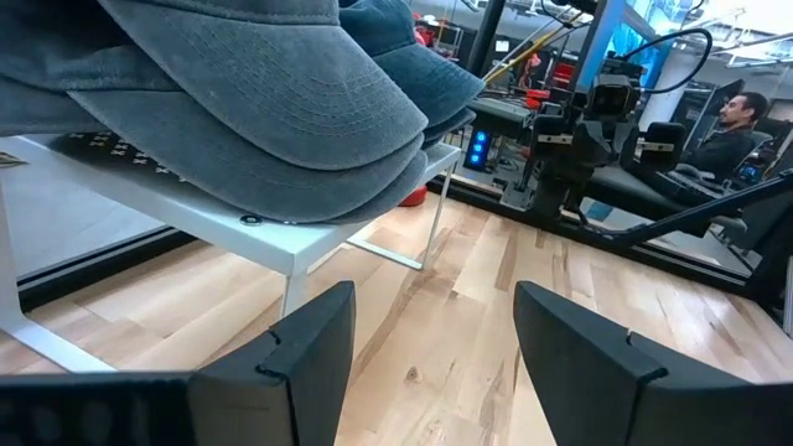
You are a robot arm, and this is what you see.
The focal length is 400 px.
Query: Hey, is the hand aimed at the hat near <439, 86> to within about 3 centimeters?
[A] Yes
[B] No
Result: [B]
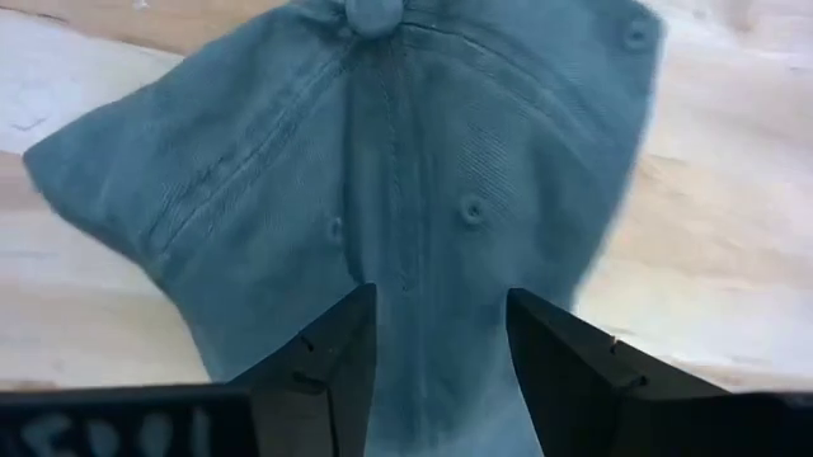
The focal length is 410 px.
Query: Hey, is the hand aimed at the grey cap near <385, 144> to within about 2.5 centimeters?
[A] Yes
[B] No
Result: [B]
